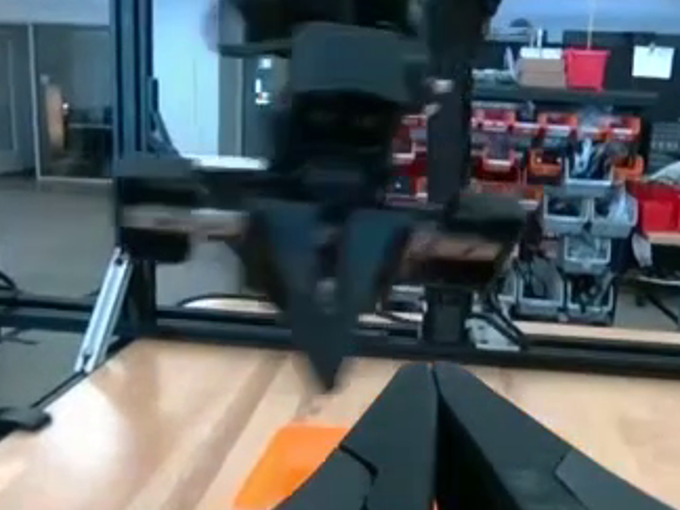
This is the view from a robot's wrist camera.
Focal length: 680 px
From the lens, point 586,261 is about 2.231 meters away.
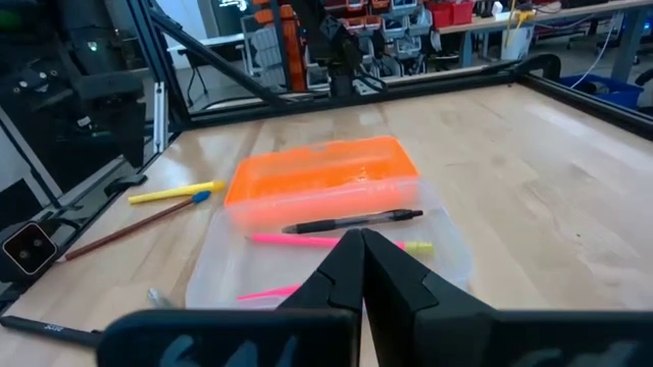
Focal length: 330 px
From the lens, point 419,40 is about 2.060 meters away.
